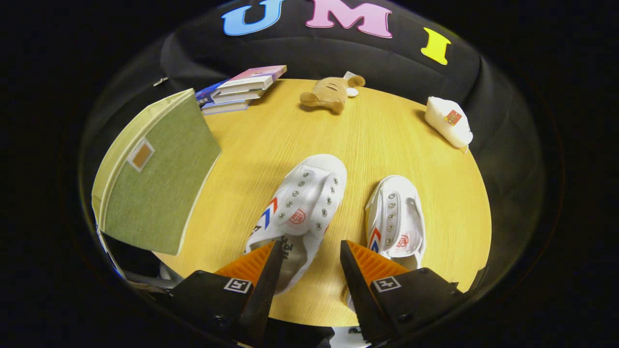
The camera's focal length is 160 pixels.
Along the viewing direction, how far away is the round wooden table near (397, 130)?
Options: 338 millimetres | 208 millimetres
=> 338 millimetres
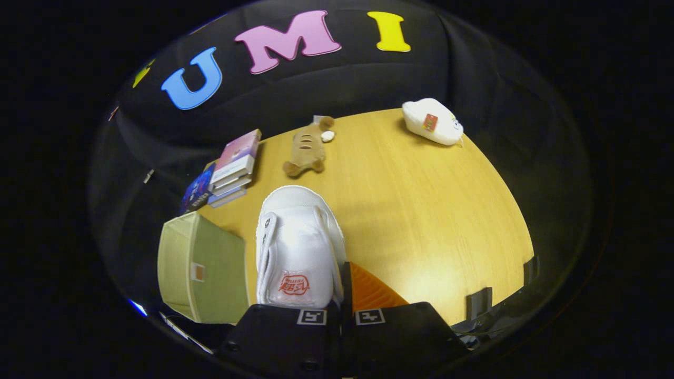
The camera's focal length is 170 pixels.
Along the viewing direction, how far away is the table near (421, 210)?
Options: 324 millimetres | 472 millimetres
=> 324 millimetres
